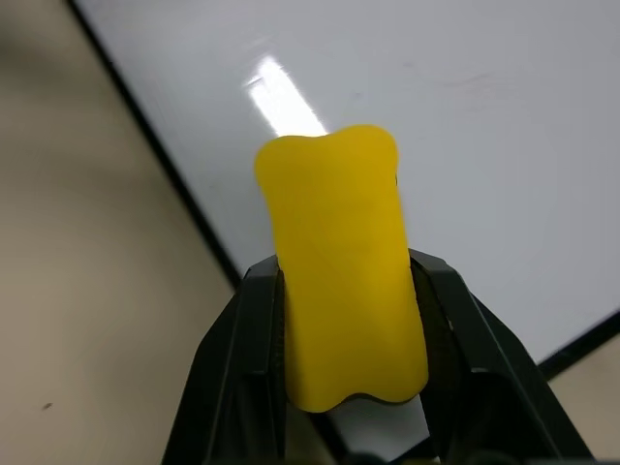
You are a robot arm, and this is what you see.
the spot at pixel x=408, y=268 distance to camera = 3.3 inches.
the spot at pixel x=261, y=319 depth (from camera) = 2.7 inches.
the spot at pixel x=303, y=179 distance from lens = 3.6 inches.
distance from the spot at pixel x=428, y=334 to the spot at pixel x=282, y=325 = 1.2 inches.
